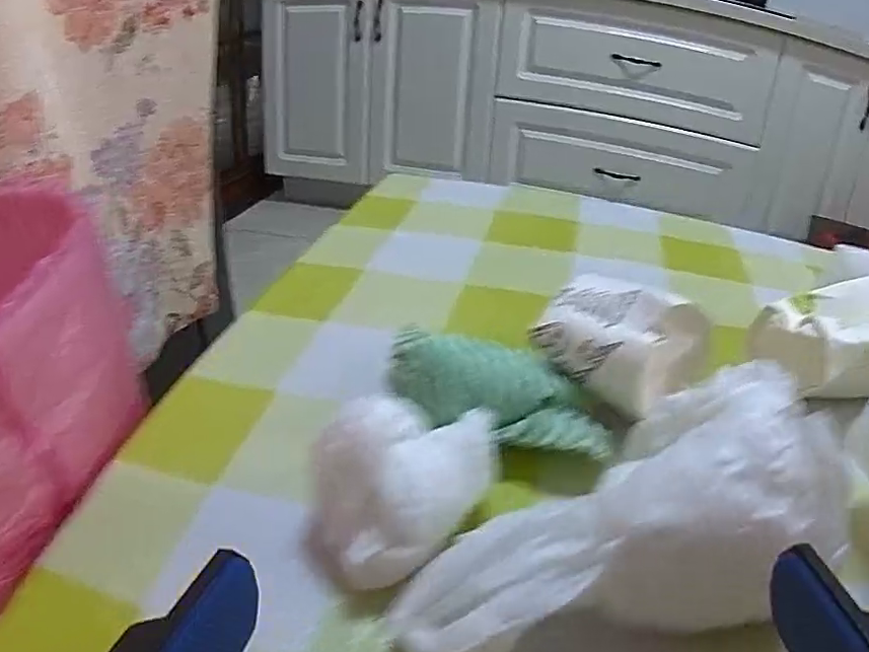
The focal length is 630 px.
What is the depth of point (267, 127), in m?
1.820
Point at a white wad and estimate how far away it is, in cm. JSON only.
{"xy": [395, 483], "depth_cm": 17.2}
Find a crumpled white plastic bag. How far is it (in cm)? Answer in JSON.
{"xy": [670, 524], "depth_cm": 15.5}
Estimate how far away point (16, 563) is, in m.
0.161
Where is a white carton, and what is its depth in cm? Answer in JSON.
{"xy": [841, 332], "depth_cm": 24.6}
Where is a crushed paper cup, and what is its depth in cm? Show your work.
Position in the image: (619, 346)
Endpoints: (585, 389), (664, 291)
Span in pixels = sqrt((664 - 585)**2 + (389 - 291)**2) = 126 px
Real span ~ 4.8 cm
Depth = focal length * real span / span in pixels = 630 * 4.8 / 126 = 24.0 cm
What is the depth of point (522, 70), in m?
1.550
